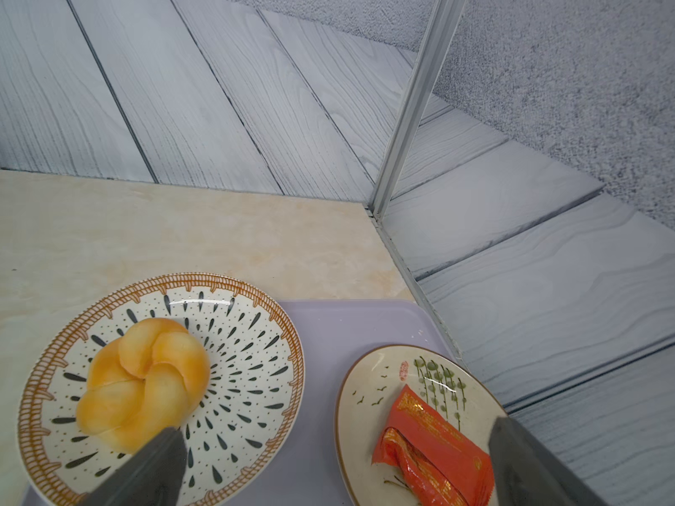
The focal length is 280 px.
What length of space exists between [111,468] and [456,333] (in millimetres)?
409

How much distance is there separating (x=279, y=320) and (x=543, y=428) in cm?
31.1

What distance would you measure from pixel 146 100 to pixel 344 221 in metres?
0.348

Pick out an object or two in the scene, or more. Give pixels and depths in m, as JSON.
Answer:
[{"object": "plate", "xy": [360, 395], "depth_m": 0.263}]

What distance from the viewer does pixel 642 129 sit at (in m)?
0.274

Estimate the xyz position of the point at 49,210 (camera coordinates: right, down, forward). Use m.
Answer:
(-0.370, -0.051, 0.342)

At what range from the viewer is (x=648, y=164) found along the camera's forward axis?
270mm

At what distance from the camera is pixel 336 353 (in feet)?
1.001

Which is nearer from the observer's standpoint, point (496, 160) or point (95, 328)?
point (95, 328)

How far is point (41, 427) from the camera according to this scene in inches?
6.61

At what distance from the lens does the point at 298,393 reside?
21.9cm

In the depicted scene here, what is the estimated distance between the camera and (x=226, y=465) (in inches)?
7.55

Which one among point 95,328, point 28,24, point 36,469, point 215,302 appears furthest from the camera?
point 28,24

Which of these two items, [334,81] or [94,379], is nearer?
[94,379]

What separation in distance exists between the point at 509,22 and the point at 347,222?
321 mm

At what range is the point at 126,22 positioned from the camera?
37.1 centimetres

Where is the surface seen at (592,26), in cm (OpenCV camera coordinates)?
(24.7, -20.5, 30.8)

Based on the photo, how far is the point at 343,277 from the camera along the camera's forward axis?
1.312 feet
